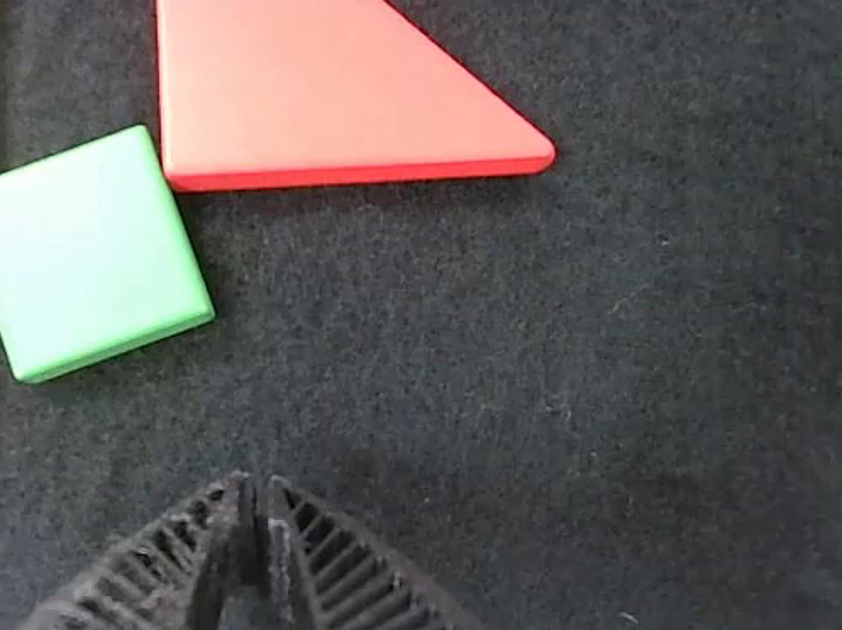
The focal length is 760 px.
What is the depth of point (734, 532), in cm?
14.7
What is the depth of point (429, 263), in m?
0.152
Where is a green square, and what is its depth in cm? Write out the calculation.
Pixel: (82, 249)
Edge pixels: (47, 158), (117, 354)
Apparent size = sqrt((117 - 47)**2 + (354 - 158)**2) = 208 px
Physical size ~ 4.0 cm
Depth = focal length * physical size / apparent size = 760 * 4.0 / 208 = 14.6 cm
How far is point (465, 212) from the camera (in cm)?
15.3
